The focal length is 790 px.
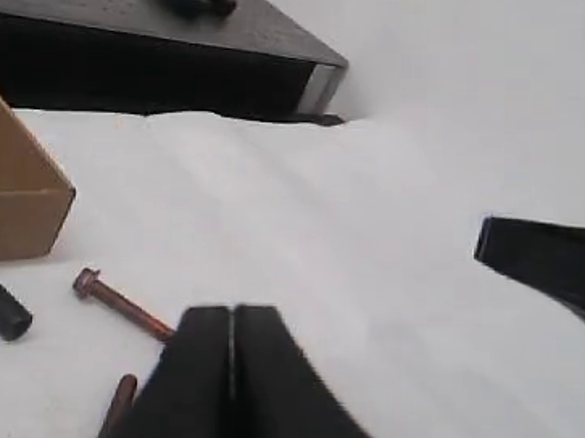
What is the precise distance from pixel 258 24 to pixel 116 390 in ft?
2.137

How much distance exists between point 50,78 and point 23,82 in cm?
2.7

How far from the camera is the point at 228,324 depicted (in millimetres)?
109

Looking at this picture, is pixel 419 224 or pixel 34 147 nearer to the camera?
pixel 34 147

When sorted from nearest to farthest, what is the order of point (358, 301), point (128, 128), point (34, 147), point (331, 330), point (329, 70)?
point (34, 147)
point (331, 330)
point (358, 301)
point (128, 128)
point (329, 70)

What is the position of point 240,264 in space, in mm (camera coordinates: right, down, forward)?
(-38, 34, 588)

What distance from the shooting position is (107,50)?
0.725 meters

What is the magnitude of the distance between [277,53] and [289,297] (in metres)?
0.400

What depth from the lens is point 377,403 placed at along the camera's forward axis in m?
0.527

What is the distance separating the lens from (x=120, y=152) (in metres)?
0.642

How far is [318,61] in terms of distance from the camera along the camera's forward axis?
0.978 meters

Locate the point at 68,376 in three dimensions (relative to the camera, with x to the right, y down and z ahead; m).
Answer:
(-0.116, 0.081, 0.414)

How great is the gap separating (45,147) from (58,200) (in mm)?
150

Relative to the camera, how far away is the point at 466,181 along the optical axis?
37.27 inches

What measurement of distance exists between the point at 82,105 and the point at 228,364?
669 mm

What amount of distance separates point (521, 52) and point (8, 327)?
66.8 cm

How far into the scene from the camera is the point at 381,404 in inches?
20.76

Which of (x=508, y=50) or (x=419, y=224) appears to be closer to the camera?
(x=419, y=224)

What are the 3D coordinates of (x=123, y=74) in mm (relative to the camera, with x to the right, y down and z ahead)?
(-165, -140, 757)

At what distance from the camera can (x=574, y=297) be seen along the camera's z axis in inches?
13.89

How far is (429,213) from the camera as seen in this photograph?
33.78 inches

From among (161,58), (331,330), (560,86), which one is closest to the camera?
(331,330)
